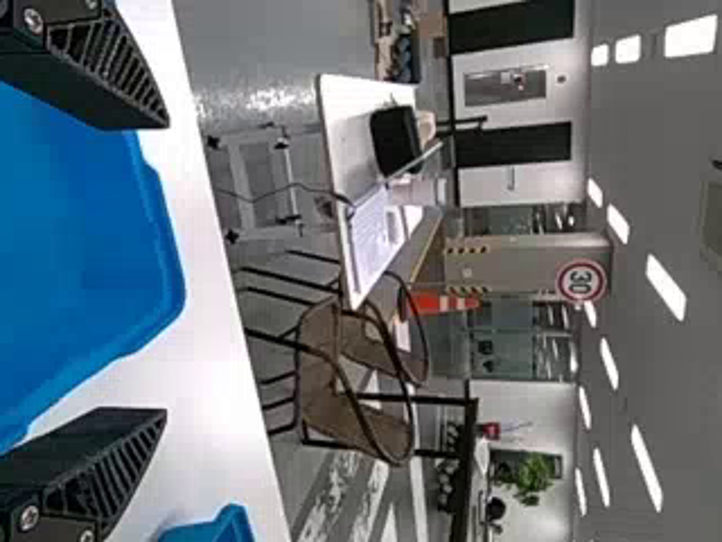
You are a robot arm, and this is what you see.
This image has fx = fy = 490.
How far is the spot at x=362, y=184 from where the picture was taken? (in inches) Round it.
approximately 55 in
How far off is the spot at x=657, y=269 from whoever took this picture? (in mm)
approximately 5374 mm
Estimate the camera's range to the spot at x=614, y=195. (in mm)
approximately 7225 mm
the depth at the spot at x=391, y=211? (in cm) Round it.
approximately 172 cm
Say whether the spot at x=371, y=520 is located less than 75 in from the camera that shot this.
no
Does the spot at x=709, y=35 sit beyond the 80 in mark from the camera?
yes
